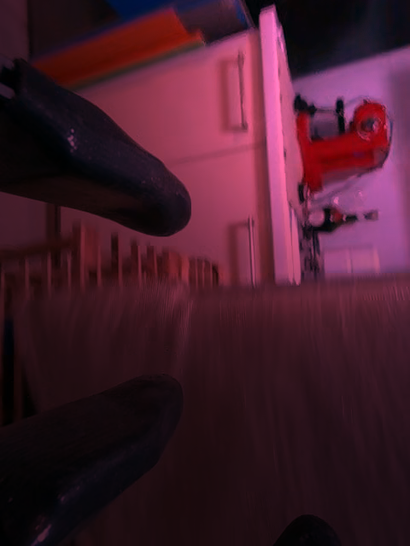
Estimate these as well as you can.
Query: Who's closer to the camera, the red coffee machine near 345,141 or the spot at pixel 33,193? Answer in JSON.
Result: {"value": "spot at pixel 33,193"}
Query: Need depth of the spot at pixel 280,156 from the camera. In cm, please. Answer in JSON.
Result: {"value_cm": 80.8}
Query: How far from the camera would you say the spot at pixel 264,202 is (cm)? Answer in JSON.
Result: {"value_cm": 80.7}
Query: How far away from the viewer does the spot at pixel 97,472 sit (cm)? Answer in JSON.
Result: {"value_cm": 6.1}
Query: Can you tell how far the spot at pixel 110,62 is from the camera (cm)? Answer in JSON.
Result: {"value_cm": 95.7}
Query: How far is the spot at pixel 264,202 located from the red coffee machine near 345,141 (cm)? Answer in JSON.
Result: {"value_cm": 37.8}
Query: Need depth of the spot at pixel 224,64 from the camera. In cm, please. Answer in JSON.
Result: {"value_cm": 86.3}
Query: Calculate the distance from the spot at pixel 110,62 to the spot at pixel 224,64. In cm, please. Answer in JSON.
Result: {"value_cm": 33.2}
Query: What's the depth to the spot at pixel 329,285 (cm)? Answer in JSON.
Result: {"value_cm": 26.2}
